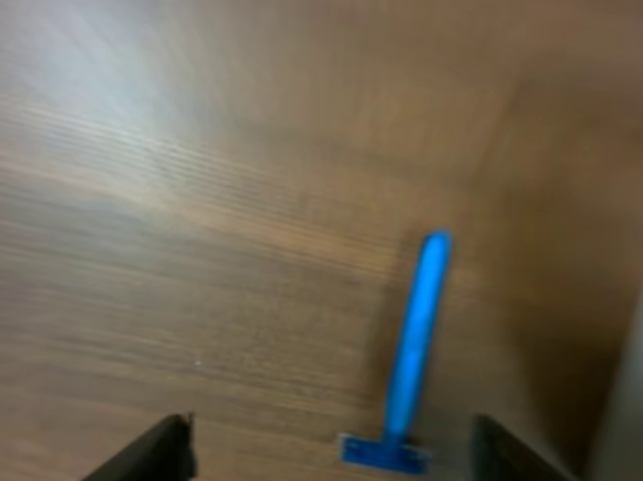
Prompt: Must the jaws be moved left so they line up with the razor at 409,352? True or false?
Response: False

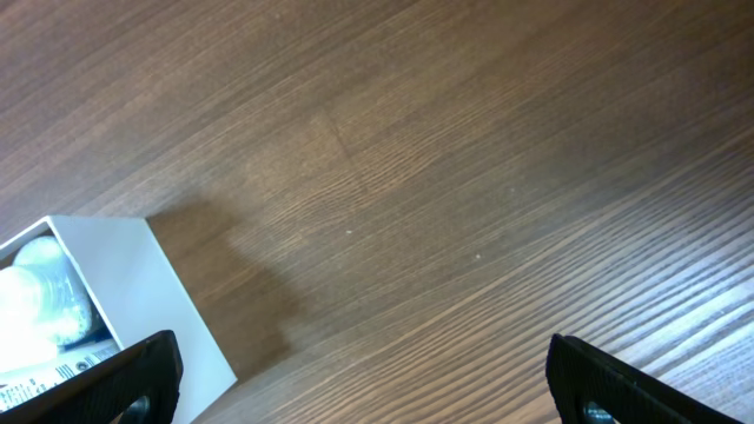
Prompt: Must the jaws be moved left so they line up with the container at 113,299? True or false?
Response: True

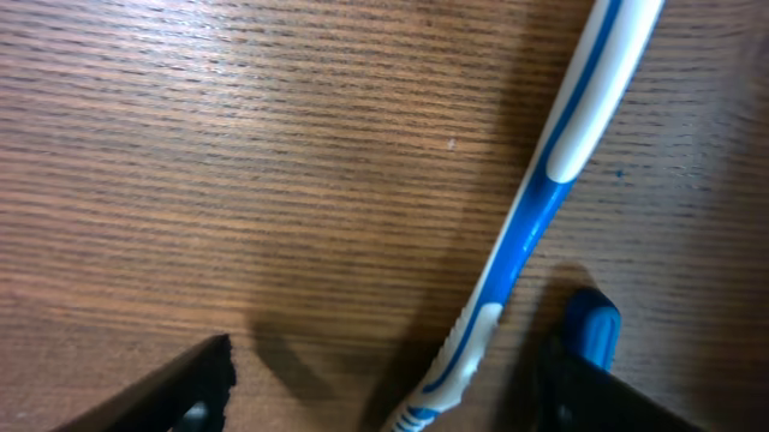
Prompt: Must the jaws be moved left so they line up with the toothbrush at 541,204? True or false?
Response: False

